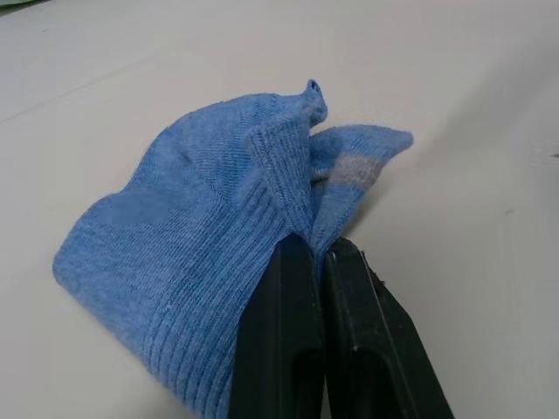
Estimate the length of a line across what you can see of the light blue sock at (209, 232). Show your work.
True size ≈ 11.3 cm
Edge pixels: (130, 349), (313, 81)
Size in pixels = √((313 − 130)² + (349 − 81)²) = 325 px
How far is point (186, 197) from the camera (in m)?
0.116
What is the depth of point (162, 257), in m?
0.100
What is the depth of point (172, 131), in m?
0.136
